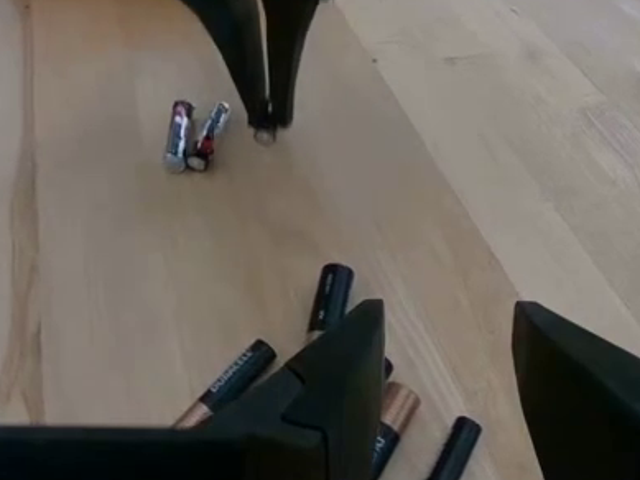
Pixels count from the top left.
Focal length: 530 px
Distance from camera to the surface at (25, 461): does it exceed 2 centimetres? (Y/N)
Y.
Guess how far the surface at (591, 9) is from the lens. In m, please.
0.392 metres.
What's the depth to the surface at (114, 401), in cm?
19.7 centimetres.
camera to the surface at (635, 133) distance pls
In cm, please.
30.0 centimetres.
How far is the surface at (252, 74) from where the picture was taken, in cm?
24.5 centimetres.
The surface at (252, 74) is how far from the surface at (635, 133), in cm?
22.8 centimetres.
